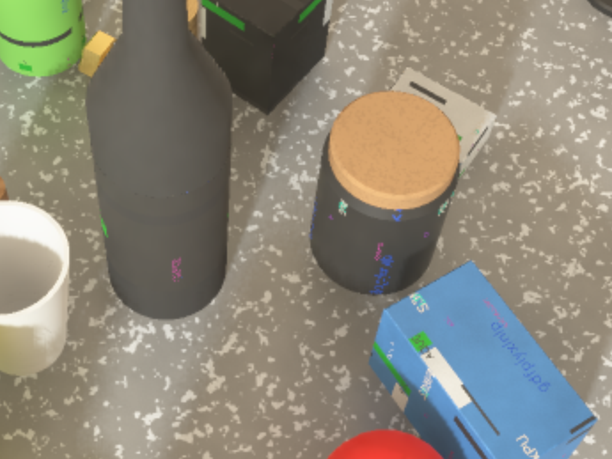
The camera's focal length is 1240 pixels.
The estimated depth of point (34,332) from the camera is 69.2 centimeters.
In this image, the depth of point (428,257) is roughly 78.0 centimeters.
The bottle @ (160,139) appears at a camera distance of 61.0 centimeters.
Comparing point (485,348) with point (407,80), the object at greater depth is point (407,80).
